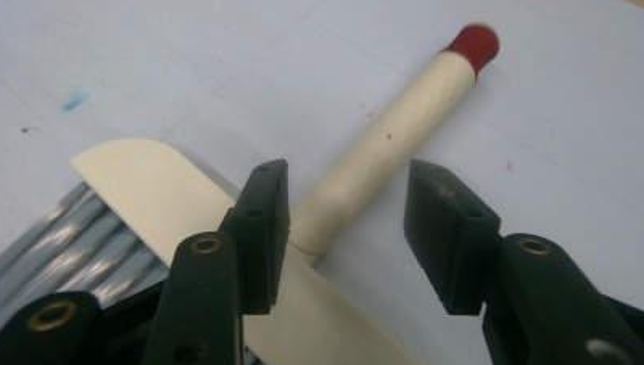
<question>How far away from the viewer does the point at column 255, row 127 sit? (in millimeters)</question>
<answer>167 mm.</answer>
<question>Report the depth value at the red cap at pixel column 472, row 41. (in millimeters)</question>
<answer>180 mm.</answer>
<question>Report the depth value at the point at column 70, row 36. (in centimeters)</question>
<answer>18.1 cm.</answer>
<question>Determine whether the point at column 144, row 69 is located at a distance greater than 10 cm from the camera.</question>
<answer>Yes.</answer>
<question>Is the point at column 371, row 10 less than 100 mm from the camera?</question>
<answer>No.</answer>
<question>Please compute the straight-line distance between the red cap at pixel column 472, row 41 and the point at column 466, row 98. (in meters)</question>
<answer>0.029 m.</answer>
